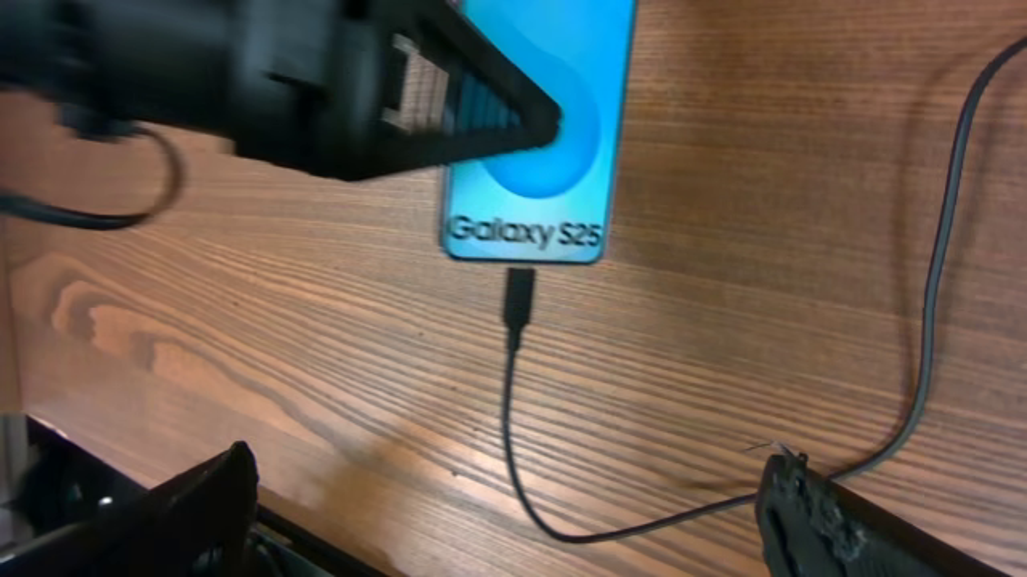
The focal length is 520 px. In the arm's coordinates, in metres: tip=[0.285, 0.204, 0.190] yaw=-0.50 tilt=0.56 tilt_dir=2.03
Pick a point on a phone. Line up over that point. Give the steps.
Phone: at (525, 199)
Where the gripper would land: (684, 313)
Gap right in the image ≈ -0.043 m
Gap up in the image ≈ 0.055 m
Image right, in the arm's axes = (cos(yaw), sin(yaw)) = (cos(-0.50), sin(-0.50)) = (0.878, -0.479)
Image up, in the arm's axes = (-sin(yaw), cos(yaw)) = (0.479, 0.878)
Move = gap right × image right + gap up × image up = -0.043 × (0.878, -0.479) + 0.055 × (0.479, 0.878) = (-0.011, 0.069) m
Target = tip + move = (0.285, 0.204) + (-0.011, 0.069) = (0.274, 0.273) m
Length of the move = √((-0.011)² + 0.069²) = 0.070 m
Lined up to begin with (within 0.02 m)? 0.070 ≥ 0.02, so no
